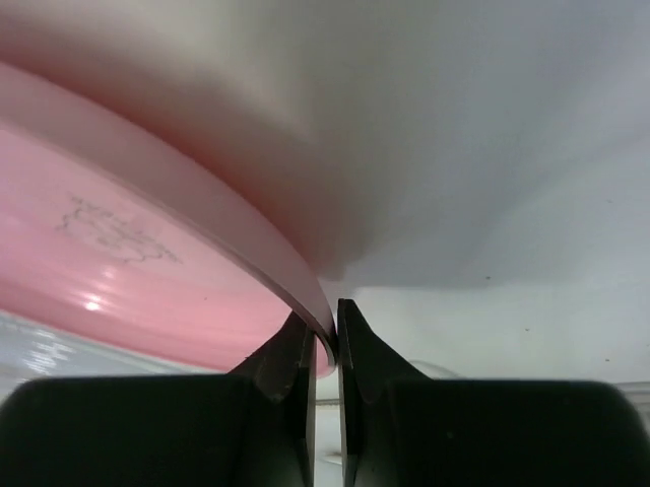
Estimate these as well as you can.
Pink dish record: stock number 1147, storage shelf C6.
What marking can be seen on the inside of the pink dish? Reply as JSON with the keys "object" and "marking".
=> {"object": "pink dish", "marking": "faint grey squiggly lines"}
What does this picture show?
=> A close-up from a gripper camera shows two dark gripper fingers at the rim of a shiny pink dish, with a pale surface behind it.
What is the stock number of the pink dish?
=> The stock number of the pink dish is 1147.
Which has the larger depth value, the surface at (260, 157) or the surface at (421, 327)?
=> the surface at (421, 327)
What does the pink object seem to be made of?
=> Smooth, glossy plastic
